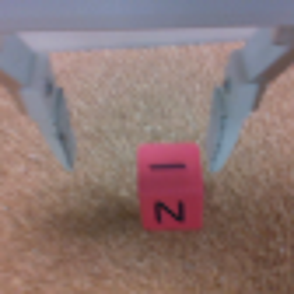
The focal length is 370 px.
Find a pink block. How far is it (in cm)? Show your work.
Pixel: (173, 187)
Endpoints: (169, 145), (169, 229)
Apparent span = 229 - 145 = 84 px
Real span ~ 4.8 cm
Depth = focal length * real span / apparent span = 370 * 4.8 / 84 = 21.1 cm
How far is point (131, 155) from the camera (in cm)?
26.0
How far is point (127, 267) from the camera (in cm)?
20.5
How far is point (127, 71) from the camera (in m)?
0.328
